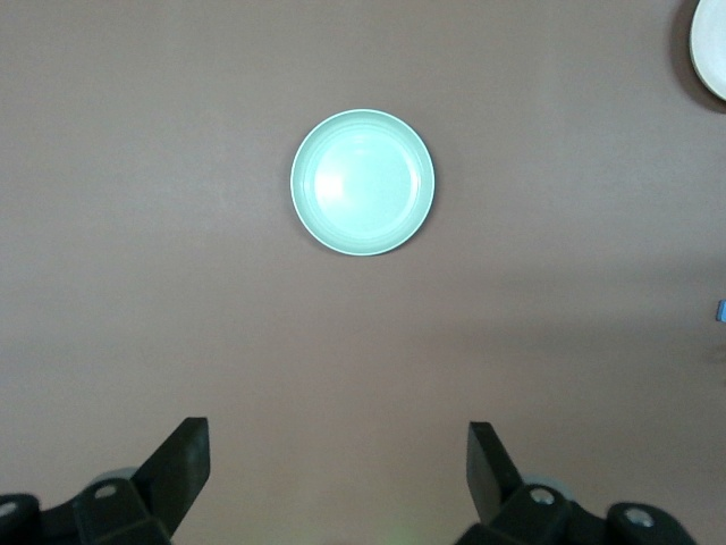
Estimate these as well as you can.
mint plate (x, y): (x=363, y=182)
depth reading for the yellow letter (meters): not in the image
